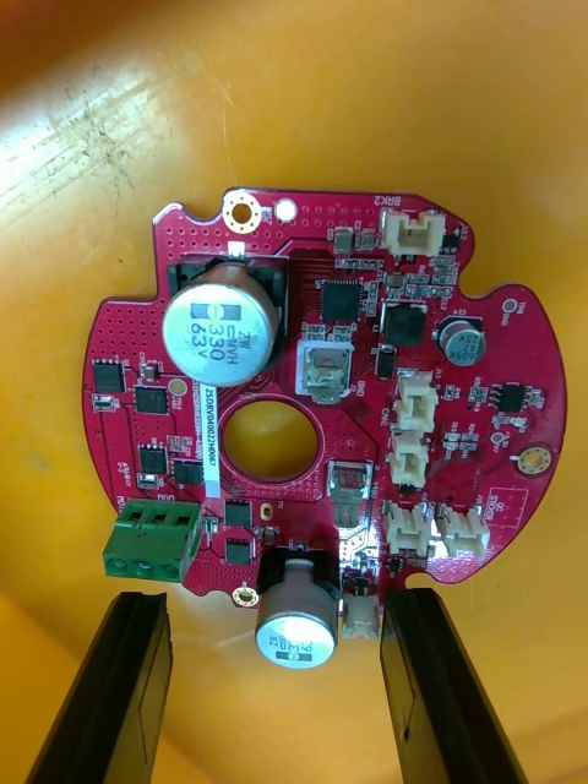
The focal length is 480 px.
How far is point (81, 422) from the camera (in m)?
0.098
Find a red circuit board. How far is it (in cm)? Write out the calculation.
Position in the image: (520, 338)
Edges: (83, 391), (565, 394)
Span in the image = sqrt((565 - 83)**2 + (394 - 391)**2) = 482 px
Actual span ~ 8.8 cm
Distance from the camera = focal length * actual span / span in the image = 480 * 8.8 / 482 = 8.8 cm
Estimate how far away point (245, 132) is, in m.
0.078
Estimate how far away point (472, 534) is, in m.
0.089
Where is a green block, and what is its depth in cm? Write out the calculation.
Position in the image: (143, 540)
Edges: (110, 535), (199, 544)
Span in the image = sqrt((199 - 110)**2 + (544 - 535)**2) = 89 px
Actual span ~ 1.8 cm
Distance from the camera = focal length * actual span / span in the image = 480 * 1.8 / 89 = 9.7 cm
